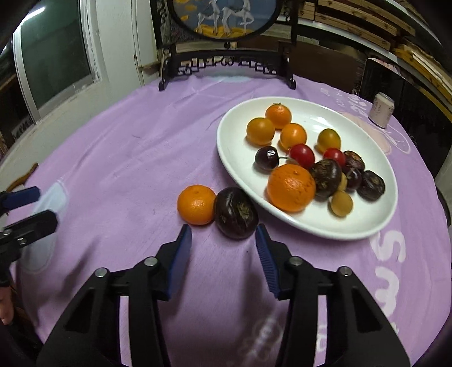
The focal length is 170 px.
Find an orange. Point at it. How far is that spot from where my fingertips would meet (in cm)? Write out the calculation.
Where the fingertips would meet: pixel (225, 232), depth ~ 12.9 cm
Orange: pixel (196, 204), depth ~ 14.2 cm
Ahead = object depth - fingertip depth = 14.2 - 12.9 = 1.3 cm
Right of the fingertips ~ -2.4 cm
Down from the fingertips ~ -2.0 cm
Distance = sqrt(ahead**2 + right**2 + down**2) = sqrt(1.3**2 + (-2.4)**2 + (-2.0)**2) = 3.4 cm
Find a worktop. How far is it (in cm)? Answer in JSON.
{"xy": [118, 157], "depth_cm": 22.2}
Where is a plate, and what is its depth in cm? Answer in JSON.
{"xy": [226, 157], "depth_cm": 16.6}
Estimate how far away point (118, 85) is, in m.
0.978
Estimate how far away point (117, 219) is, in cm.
15.8
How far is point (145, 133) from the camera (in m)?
0.258
